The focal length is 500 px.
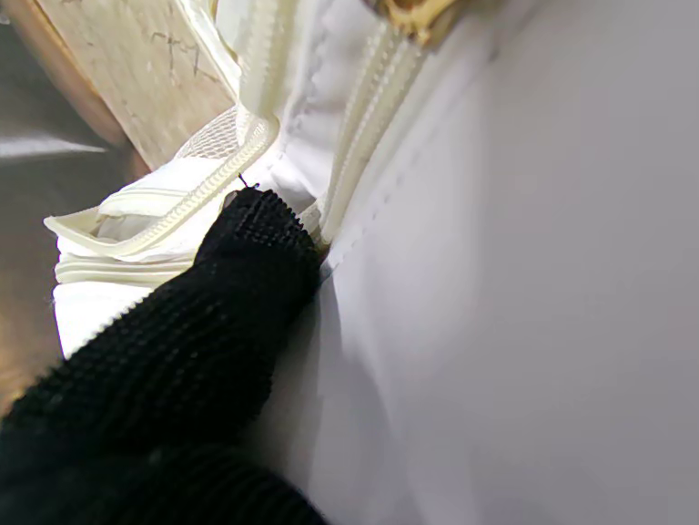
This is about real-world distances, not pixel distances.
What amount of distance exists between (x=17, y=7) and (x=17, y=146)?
0.703ft

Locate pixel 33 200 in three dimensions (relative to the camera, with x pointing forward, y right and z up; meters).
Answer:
(0.494, -0.279, 0.055)

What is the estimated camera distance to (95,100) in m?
0.594

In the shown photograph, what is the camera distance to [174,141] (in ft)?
1.568

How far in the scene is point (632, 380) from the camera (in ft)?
0.189

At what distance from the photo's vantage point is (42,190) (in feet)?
1.652

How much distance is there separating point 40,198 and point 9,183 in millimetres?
26

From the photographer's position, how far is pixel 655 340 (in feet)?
0.187

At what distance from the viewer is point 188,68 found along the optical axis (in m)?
0.387

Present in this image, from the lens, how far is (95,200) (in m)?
0.519

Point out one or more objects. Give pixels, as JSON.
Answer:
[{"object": "cream zipper", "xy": [252, 137]}]

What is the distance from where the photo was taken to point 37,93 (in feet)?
1.877

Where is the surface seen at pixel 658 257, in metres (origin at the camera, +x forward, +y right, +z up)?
(0.059, 0.040, 0.001)
